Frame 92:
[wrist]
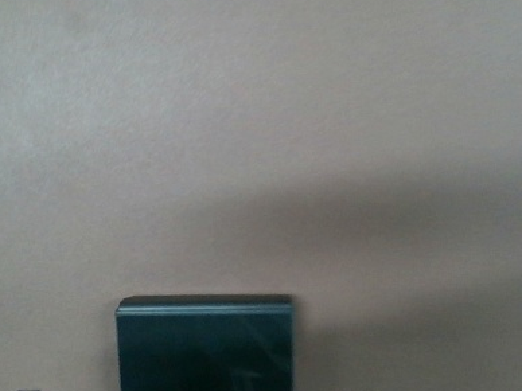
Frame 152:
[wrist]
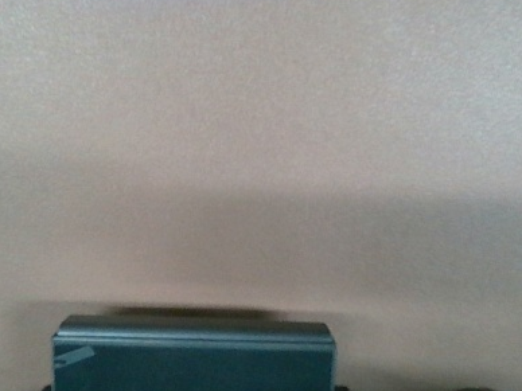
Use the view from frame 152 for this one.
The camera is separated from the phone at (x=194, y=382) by 12.8 cm.
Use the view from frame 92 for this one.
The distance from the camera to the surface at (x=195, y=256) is 21.8 cm.
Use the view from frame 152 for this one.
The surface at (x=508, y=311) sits 17.1 cm from the camera.
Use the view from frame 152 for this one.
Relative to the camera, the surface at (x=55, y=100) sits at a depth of 14.8 cm.
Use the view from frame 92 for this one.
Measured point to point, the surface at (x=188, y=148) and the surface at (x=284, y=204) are 4.6 cm apart.
